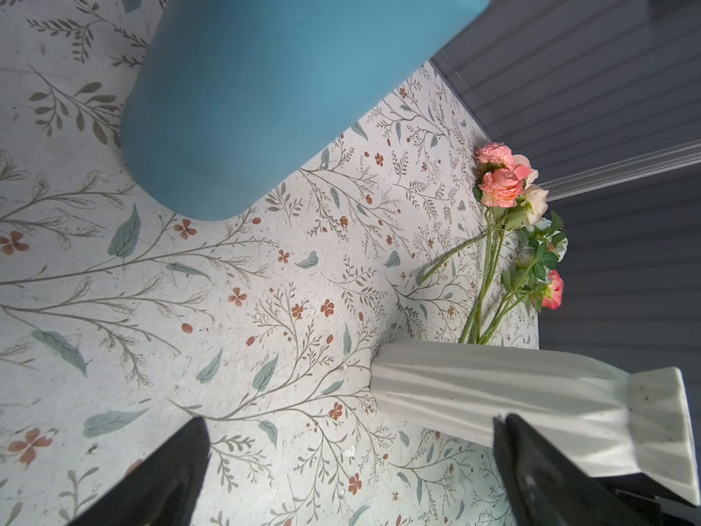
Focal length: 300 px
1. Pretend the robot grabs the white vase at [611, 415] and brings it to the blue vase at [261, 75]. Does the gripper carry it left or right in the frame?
Left.
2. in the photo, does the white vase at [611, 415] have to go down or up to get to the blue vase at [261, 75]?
Up.
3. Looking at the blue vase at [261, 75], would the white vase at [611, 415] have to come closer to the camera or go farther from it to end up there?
Closer.
